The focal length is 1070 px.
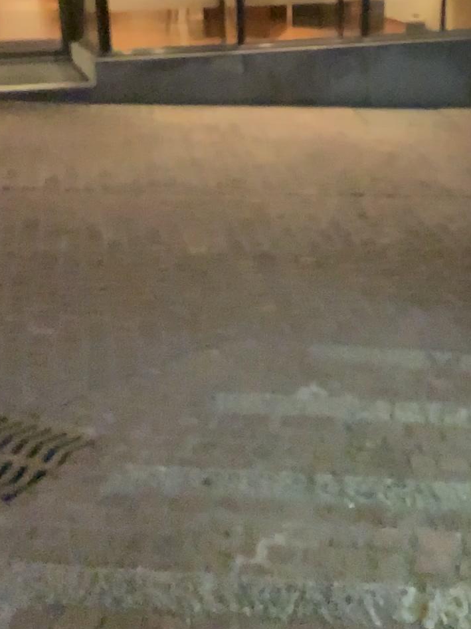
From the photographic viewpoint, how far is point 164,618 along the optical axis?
2.43 meters

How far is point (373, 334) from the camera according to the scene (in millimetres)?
4458

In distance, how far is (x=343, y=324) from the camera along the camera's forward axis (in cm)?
456

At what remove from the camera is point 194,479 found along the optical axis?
316cm

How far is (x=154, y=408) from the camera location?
12.0ft

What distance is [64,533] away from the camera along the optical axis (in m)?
2.85

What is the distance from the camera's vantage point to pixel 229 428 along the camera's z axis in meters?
3.51

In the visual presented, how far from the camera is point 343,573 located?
260 centimetres
